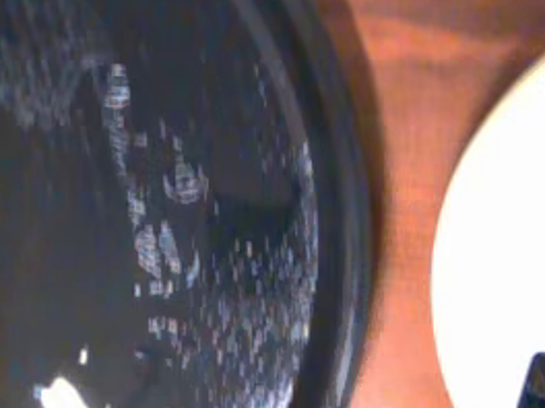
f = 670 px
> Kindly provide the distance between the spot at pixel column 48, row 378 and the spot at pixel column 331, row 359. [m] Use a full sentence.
A string stretched from the spot at pixel column 48, row 378 to the spot at pixel column 331, row 359 would measure 0.102m.
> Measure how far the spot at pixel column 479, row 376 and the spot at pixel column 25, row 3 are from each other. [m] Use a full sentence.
Measured in 3D, the distance from the spot at pixel column 479, row 376 to the spot at pixel column 25, row 3 is 0.198m.
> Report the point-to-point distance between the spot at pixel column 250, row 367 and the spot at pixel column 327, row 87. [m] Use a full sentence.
The Euclidean distance from the spot at pixel column 250, row 367 to the spot at pixel column 327, row 87 measures 0.098m.
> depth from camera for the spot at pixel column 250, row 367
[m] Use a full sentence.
From the viewpoint of this photo, the spot at pixel column 250, row 367 is 0.232m away.
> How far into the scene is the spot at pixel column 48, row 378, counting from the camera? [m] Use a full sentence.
From where the picture was taken, the spot at pixel column 48, row 378 is about 0.239m away.
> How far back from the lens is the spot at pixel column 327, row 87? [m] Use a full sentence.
The spot at pixel column 327, row 87 appears at a camera distance of 0.223m.
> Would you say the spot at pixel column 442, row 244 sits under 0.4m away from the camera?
Yes.
